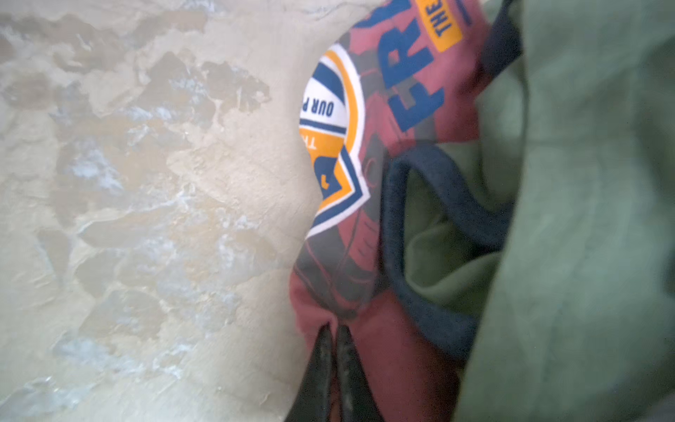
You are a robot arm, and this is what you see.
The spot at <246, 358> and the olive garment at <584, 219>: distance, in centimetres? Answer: 13 cm
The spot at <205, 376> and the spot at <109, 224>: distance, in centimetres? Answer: 8 cm
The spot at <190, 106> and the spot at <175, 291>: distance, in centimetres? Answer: 9 cm
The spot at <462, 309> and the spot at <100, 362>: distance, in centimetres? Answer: 14 cm
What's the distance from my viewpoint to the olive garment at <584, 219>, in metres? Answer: 0.06 m
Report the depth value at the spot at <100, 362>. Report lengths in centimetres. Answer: 10 cm
